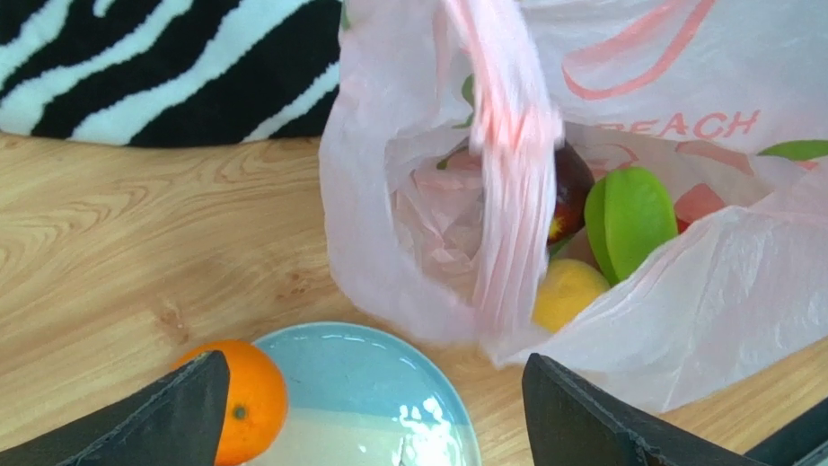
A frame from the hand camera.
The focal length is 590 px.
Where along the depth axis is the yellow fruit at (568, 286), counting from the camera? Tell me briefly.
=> Looks like 39.0 centimeters.
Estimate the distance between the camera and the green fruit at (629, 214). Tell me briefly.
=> Approximately 37.3 centimeters.
